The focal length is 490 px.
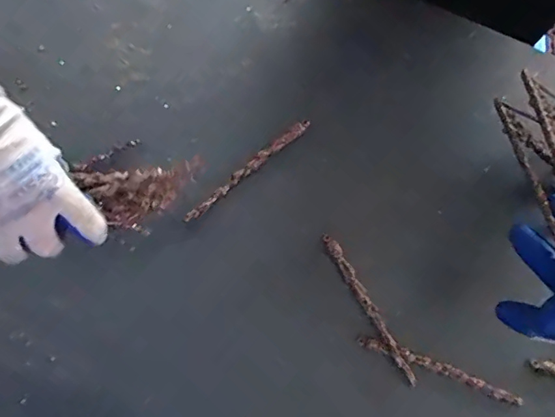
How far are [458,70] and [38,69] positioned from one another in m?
0.441

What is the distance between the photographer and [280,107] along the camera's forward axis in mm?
529

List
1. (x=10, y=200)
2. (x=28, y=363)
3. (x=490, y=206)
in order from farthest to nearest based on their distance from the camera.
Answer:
(x=490, y=206), (x=28, y=363), (x=10, y=200)

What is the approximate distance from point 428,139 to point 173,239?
0.956 ft

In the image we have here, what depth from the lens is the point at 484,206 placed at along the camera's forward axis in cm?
49.8

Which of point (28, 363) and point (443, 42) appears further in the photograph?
point (443, 42)

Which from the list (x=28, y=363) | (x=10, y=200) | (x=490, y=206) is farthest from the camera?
(x=490, y=206)

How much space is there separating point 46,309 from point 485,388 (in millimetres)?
408

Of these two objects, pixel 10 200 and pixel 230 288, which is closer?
pixel 10 200

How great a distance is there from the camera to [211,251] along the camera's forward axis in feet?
1.616

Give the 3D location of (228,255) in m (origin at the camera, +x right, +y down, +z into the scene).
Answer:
(-0.050, 0.047, 0.496)

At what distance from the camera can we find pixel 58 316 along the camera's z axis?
453 millimetres

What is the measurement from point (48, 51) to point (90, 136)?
10.7 cm

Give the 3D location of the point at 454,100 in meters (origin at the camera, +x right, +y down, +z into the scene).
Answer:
(0.193, -0.117, 0.534)

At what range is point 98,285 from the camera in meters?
0.467

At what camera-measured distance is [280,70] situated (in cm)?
52.7

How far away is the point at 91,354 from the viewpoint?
17.80 inches

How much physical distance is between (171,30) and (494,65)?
344 mm

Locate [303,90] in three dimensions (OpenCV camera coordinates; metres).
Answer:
(0.029, -0.129, 0.536)

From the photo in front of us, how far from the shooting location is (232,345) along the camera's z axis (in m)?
0.474

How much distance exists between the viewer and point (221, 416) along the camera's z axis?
0.451 m

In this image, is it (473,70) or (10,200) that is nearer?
(10,200)

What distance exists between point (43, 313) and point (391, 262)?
13.25 inches
